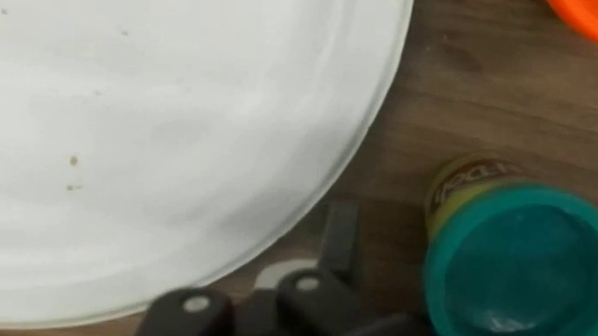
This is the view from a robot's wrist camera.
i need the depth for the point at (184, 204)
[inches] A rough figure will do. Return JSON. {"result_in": 8}
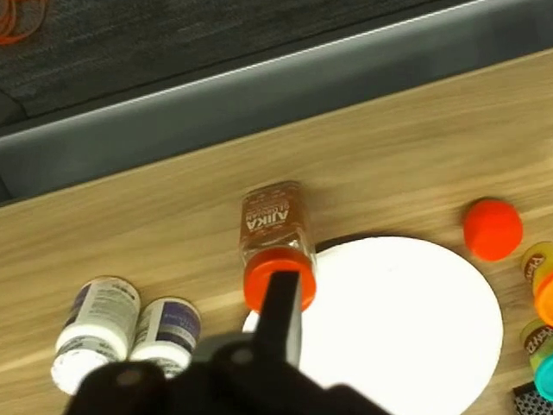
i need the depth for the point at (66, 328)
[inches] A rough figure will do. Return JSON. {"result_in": 17}
